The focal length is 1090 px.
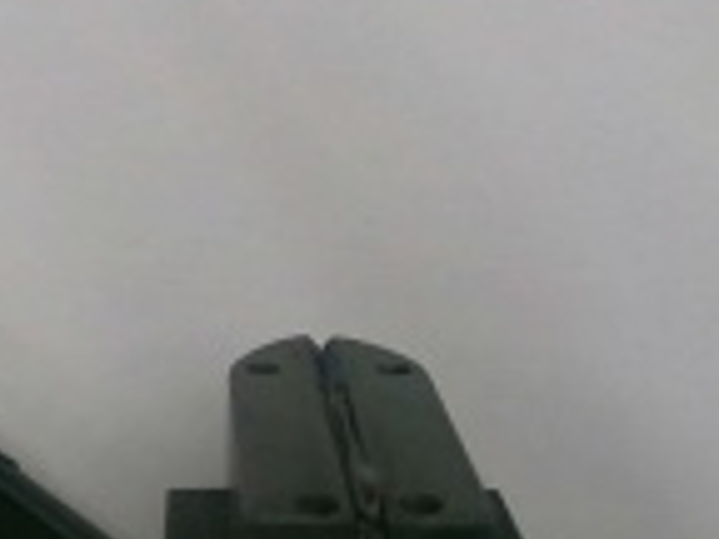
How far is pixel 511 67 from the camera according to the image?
5.67 inches

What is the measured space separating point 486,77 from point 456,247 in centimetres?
2.5

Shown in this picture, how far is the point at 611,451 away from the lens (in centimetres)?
12.2

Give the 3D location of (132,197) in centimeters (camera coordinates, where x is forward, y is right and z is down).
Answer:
(12.5, -2.7, -0.8)

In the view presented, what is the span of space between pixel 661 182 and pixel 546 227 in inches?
0.66

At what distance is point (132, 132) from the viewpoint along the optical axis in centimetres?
12.9

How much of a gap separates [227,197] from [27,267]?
2.5cm

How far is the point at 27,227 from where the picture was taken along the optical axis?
121mm

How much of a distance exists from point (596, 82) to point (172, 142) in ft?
0.181

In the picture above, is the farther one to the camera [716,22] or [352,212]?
[716,22]

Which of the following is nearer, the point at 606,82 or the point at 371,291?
the point at 371,291

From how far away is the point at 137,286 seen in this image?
0.394ft

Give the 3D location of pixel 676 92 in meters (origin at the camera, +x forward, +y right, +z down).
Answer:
(0.147, 0.040, -0.022)

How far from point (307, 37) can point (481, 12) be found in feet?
0.078

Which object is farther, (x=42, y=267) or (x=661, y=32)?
(x=661, y=32)

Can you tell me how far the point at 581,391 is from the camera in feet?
0.409

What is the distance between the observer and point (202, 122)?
13.2 centimetres

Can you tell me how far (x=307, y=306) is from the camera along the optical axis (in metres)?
0.123

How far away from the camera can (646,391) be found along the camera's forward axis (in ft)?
0.414

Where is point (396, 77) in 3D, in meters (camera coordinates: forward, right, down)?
(0.140, 0.004, -0.024)

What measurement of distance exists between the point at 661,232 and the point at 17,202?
76mm
